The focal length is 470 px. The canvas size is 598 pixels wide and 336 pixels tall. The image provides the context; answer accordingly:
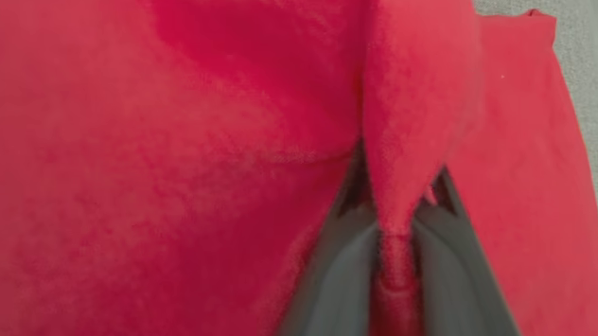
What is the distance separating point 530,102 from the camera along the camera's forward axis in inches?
7.04

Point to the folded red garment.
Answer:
(55, 148)

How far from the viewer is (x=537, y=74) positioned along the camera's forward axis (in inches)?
7.19

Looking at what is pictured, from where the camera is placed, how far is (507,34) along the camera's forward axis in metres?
0.185

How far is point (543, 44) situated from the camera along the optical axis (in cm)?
18.7
